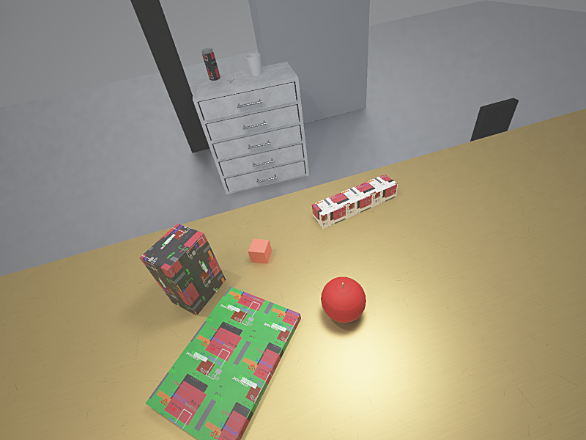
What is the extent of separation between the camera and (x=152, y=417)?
0.400 metres

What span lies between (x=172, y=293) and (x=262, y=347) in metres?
0.175

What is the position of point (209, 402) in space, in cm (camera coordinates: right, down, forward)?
(-10.8, 23.7, 39.0)

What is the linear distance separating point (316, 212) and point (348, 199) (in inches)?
2.77

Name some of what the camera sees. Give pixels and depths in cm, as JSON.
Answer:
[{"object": "box", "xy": [184, 268], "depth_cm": 45.2}, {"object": "block", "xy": [260, 251], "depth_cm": 55.1}]

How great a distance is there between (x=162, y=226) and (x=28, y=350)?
1.247 metres

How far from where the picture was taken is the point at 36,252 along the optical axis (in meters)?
1.670

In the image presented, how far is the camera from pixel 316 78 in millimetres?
2206

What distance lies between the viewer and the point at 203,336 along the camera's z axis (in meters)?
0.459

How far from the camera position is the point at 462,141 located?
6.336 ft

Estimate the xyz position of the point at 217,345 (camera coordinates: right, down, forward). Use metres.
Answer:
(-0.113, 0.187, 0.445)

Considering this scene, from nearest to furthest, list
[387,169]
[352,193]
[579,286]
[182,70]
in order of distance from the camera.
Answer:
[579,286]
[352,193]
[387,169]
[182,70]

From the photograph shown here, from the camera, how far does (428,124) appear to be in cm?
214.6

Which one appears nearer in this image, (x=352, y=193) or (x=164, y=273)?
(x=164, y=273)

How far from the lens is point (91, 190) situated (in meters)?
2.086

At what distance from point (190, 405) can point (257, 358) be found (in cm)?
10.1

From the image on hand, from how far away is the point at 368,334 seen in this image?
445mm

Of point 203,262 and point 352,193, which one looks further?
point 352,193
